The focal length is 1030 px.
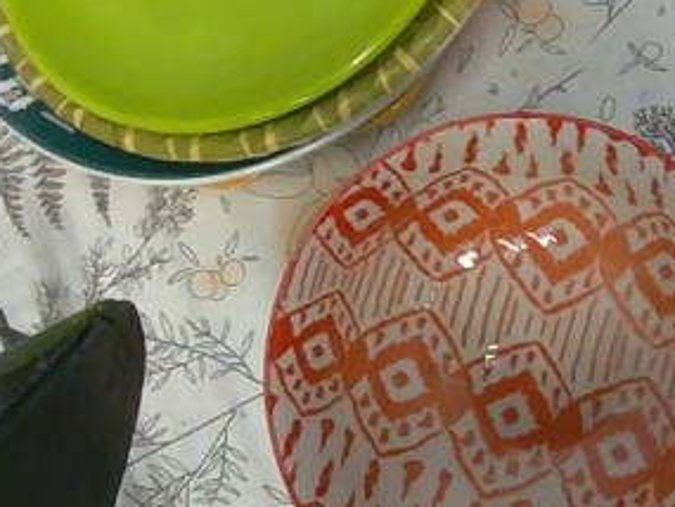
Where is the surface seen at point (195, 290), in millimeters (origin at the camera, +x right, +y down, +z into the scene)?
(-42, 11, 320)

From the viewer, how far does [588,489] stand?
257 mm

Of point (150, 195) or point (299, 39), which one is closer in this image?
point (299, 39)

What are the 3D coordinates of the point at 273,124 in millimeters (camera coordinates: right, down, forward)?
(-16, -34, 268)

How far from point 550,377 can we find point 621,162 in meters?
0.07

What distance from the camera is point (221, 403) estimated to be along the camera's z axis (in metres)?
0.31

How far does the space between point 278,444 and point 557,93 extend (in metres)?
0.12

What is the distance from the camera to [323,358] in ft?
0.85

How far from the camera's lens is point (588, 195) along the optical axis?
251mm

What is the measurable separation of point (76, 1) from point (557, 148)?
152 millimetres

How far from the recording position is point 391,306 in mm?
273

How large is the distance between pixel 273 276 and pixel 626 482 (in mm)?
119

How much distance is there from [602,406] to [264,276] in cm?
10.8

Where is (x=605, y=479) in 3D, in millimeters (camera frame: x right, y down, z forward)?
(68, 57, 256)

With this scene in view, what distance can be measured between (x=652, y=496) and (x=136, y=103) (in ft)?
0.55

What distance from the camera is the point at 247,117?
0.863 ft

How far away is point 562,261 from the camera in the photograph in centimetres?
26.6

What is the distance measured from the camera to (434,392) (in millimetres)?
275

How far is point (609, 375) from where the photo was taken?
262 mm
